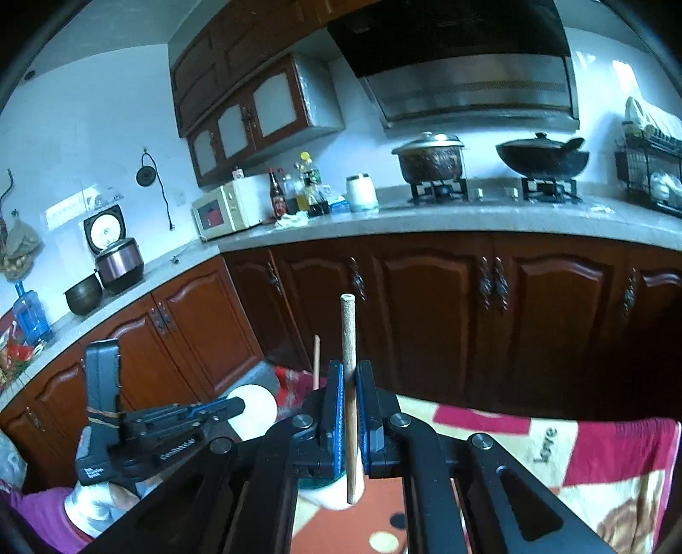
Checking: how far is pixel <245, 160> from my camera right now? Give it in cm. Just the number.
123.5
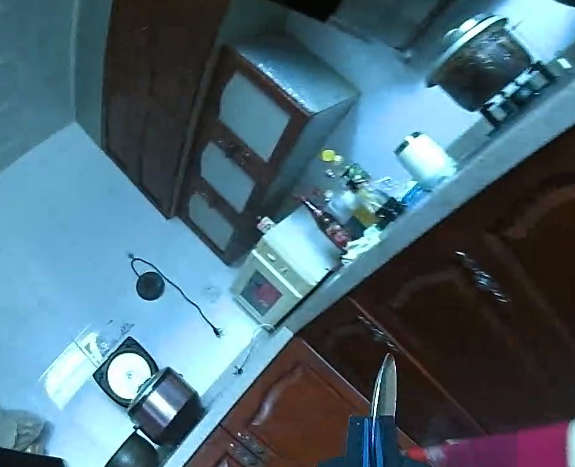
Checking: how far is pixel <348, 183> from my camera right now? Give it in cm. Just the number.
108.9
